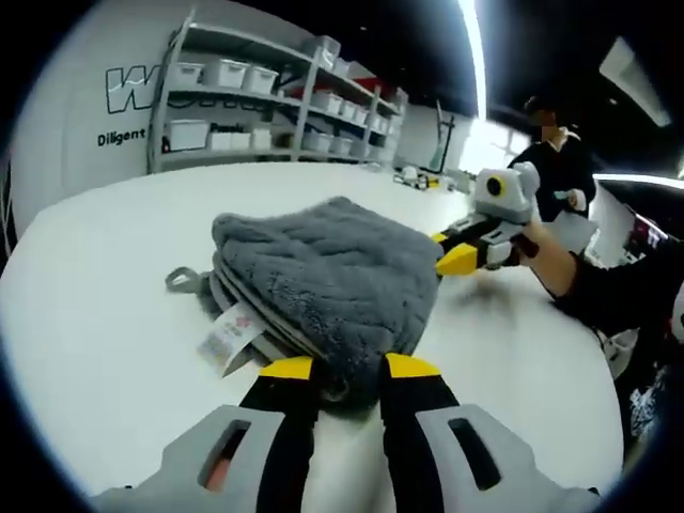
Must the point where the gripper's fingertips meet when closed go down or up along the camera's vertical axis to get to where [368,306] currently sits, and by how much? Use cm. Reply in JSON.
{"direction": "up", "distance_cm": 2.3}

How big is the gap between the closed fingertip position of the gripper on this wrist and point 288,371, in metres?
0.042

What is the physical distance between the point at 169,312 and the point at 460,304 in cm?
29.5

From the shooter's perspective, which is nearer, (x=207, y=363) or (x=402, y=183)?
(x=207, y=363)

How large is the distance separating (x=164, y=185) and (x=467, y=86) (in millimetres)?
5318

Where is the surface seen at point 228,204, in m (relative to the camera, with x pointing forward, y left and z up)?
(0.360, 0.211, 0.092)

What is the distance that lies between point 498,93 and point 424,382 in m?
5.344

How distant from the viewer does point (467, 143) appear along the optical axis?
4.626 meters

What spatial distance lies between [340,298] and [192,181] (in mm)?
570

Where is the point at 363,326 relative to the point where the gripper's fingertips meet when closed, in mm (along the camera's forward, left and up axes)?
(-14, -12, 15)

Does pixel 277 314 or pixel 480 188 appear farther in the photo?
pixel 480 188

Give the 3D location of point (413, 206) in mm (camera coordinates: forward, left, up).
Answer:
(651, -201, 147)

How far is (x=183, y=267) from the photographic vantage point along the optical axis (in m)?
0.169

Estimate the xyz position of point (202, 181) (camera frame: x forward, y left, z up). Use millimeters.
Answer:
(476, 370, 192)

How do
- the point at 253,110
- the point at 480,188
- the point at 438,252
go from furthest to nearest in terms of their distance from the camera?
the point at 253,110, the point at 480,188, the point at 438,252

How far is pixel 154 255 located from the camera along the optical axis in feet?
0.614

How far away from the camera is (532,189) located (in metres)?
0.222

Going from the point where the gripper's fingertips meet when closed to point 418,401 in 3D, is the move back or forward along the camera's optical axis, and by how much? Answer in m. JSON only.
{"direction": "back", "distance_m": 0.058}

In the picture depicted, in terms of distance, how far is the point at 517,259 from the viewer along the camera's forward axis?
28.3 centimetres

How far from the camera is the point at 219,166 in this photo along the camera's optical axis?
0.681 meters

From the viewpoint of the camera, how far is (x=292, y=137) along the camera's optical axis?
2.550 metres

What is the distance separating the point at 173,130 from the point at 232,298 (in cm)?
203.7

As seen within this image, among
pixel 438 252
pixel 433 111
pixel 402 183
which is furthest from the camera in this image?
pixel 433 111

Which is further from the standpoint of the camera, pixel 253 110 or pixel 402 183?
pixel 253 110

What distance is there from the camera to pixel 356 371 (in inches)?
3.91

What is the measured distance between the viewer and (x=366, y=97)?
2990 millimetres

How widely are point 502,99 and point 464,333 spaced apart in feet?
17.915
